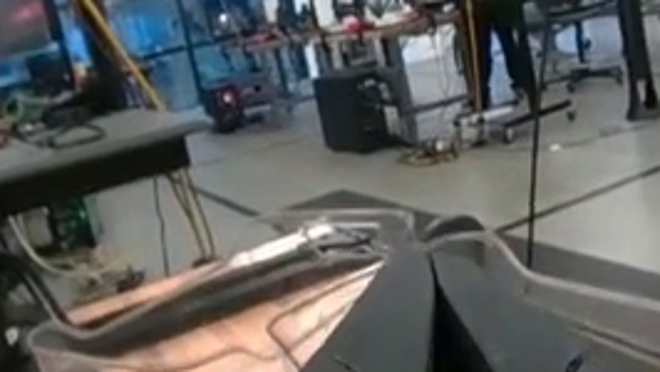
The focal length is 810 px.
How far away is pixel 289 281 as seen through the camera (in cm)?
78.4

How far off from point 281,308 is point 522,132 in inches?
149.87

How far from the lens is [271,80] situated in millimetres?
5419

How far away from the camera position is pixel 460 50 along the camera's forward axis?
444.5cm

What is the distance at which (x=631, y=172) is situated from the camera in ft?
11.27

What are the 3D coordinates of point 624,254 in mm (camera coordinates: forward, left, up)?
(2667, -984, -225)

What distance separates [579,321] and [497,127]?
3.89 metres

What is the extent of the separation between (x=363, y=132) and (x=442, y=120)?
1.627 ft

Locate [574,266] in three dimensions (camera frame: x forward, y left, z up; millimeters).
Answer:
(2663, -814, -265)

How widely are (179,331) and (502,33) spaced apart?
12.920 ft

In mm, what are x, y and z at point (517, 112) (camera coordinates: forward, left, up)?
(4427, -1045, 411)

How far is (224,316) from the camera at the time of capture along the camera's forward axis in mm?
753

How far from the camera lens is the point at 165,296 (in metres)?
0.66

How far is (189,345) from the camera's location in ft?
2.29

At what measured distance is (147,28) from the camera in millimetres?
5308

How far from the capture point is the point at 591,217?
306.2 centimetres
